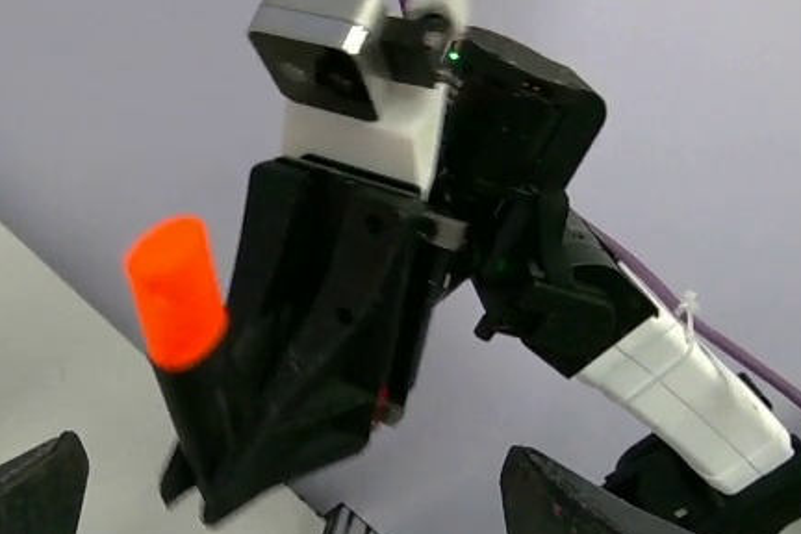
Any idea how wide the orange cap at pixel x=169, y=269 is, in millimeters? The orange cap at pixel x=169, y=269: about 23 millimeters.
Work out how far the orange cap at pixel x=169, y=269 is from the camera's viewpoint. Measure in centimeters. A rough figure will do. It's about 18 centimeters away.
